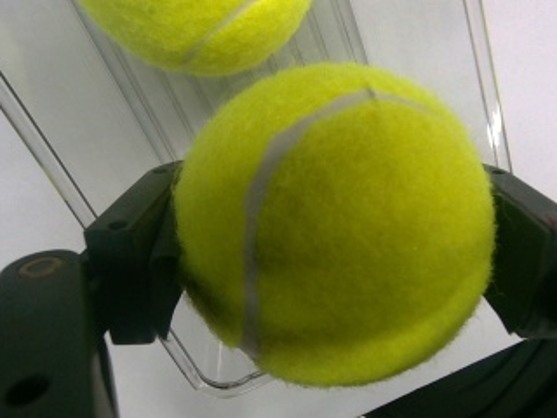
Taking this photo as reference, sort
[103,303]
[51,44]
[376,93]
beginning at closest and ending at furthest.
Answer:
1. [376,93]
2. [103,303]
3. [51,44]

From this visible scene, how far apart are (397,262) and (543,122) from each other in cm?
16.9

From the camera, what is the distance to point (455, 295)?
0.06 metres

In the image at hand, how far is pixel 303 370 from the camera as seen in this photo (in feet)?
0.21

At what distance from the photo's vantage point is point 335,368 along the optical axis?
0.203 feet

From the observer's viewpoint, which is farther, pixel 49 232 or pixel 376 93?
pixel 49 232

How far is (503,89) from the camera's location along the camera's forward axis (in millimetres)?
164

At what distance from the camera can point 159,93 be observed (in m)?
0.15

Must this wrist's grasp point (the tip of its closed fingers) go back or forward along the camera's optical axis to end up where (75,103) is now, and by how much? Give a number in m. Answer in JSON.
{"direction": "forward", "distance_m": 0.038}

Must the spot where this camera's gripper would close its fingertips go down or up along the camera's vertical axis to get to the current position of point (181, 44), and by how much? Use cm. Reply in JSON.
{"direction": "up", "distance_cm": 3.4}

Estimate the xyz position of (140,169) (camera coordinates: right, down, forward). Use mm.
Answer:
(-55, -16, 156)

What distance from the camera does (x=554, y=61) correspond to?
0.16m

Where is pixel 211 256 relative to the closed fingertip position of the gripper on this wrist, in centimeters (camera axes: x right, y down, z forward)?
(-2.4, 1.2, -4.5)

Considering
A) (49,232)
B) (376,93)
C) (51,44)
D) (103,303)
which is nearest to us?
(376,93)

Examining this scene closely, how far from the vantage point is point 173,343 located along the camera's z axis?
0.609ft

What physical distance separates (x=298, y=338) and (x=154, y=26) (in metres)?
0.07

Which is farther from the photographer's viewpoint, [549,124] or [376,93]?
[549,124]

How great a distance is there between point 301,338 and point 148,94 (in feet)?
0.39

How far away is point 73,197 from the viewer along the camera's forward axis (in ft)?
0.51

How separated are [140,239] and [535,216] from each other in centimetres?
7.9

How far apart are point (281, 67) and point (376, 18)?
4.3cm

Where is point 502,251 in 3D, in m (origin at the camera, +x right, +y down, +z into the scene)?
(0.051, 0.010, 0.081)

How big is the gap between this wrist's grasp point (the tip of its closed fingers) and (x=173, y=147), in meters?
0.08

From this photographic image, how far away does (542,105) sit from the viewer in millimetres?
168

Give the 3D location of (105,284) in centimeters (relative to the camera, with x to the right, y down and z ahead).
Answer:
(-3.3, 1.4, 7.5)

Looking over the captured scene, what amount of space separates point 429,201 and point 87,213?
0.14 m
